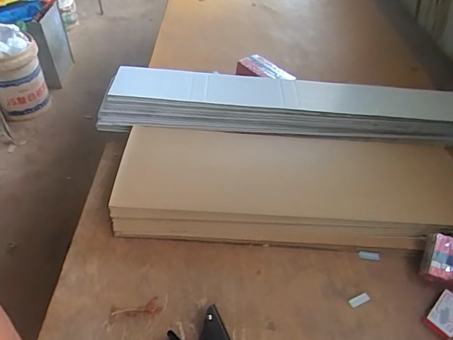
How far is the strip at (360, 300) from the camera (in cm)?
56.2
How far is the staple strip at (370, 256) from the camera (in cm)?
61.8
